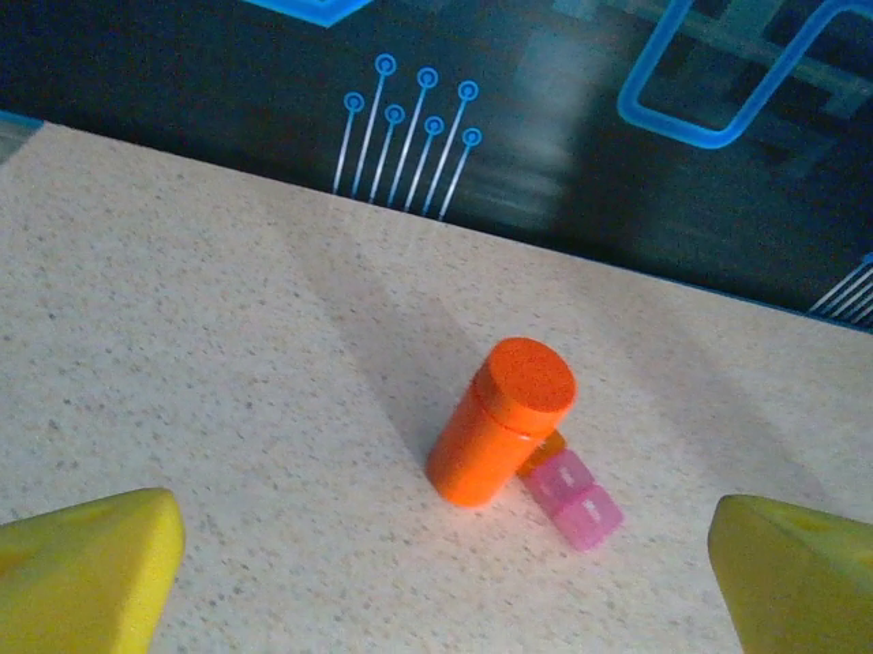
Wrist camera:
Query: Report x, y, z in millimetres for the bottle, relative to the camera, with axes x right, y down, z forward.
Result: (32, 50, 274)
